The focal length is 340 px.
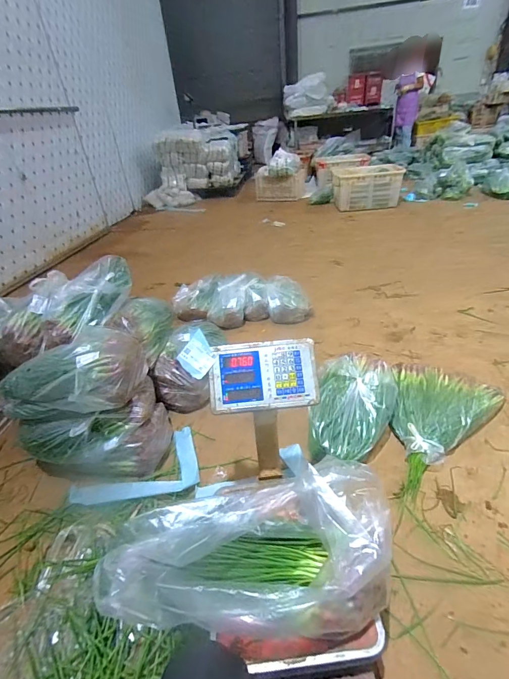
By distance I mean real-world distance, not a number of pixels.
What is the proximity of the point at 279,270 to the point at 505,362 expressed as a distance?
1464mm

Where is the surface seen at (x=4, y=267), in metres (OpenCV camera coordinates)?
(-1.700, -0.489, 2.313)

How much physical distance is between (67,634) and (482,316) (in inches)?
78.22

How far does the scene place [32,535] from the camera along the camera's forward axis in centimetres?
99.2

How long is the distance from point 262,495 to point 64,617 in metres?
0.63

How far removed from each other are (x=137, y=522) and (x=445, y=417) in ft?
3.18

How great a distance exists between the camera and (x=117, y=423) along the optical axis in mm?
1088

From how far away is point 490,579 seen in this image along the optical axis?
81.3 cm

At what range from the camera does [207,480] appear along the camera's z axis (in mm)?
1073

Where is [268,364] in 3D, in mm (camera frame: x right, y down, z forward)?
(31, 55, 751)

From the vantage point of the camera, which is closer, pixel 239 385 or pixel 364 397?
pixel 239 385

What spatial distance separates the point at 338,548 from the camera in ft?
1.57

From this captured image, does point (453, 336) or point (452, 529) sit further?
point (453, 336)

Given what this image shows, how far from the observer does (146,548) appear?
0.55 meters

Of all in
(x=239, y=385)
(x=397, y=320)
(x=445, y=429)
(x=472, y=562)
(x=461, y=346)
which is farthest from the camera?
(x=397, y=320)

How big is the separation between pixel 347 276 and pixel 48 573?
205.2cm

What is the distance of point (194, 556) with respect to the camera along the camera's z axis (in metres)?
0.56

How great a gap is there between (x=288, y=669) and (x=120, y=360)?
0.83 meters

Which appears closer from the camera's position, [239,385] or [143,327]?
[239,385]

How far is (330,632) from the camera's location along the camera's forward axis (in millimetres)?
560

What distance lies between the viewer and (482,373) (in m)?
1.39

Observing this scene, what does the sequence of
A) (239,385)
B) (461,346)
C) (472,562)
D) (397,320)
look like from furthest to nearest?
(397,320) > (461,346) > (472,562) > (239,385)

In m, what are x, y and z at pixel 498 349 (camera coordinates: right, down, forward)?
(1.085, 0.044, 1.516)
